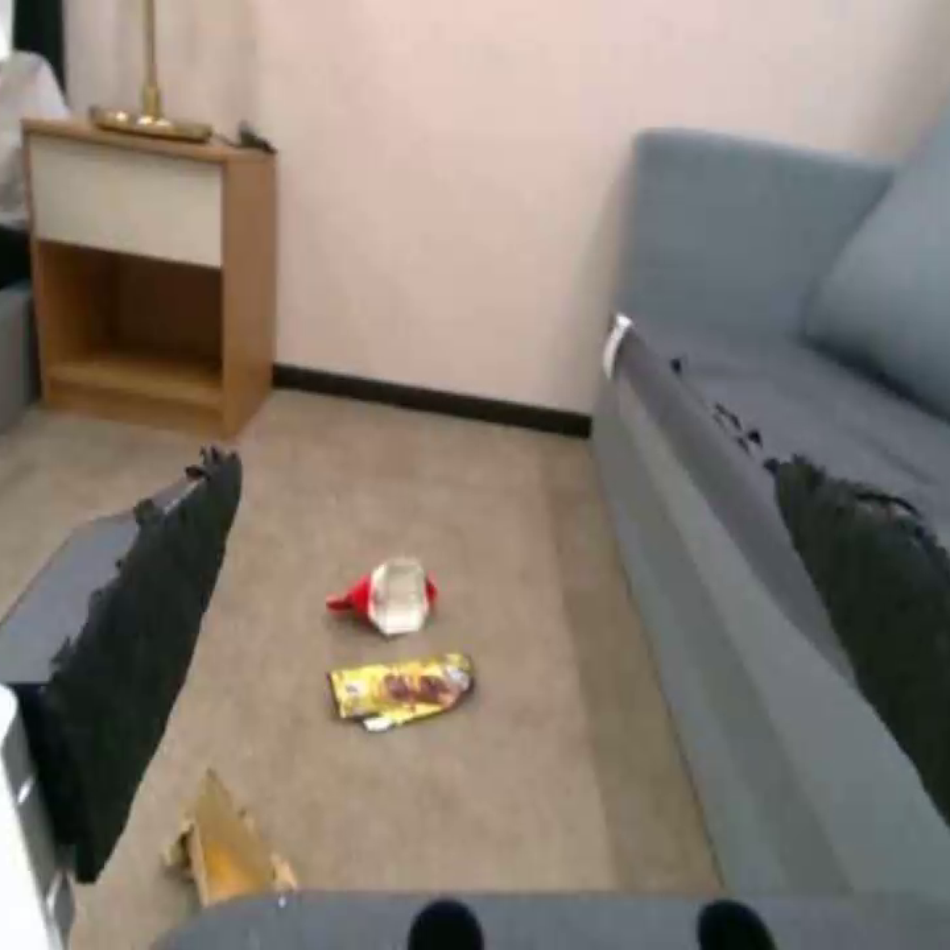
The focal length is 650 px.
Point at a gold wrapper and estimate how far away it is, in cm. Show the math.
Position in the image: (384, 694)
Opposite edges: (336, 704), (473, 683)
Size in pixels = sqrt((473 - 336)**2 + (704 - 683)**2) = 139 px
Real size ~ 18.0 cm
Depth = focal length * real size / size in pixels = 650 * 18.0 / 139 = 84.2 cm
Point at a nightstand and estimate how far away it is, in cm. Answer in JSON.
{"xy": [151, 232], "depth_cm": 124.9}
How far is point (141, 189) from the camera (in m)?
1.22
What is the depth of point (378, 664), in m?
0.87
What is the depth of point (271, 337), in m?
1.60
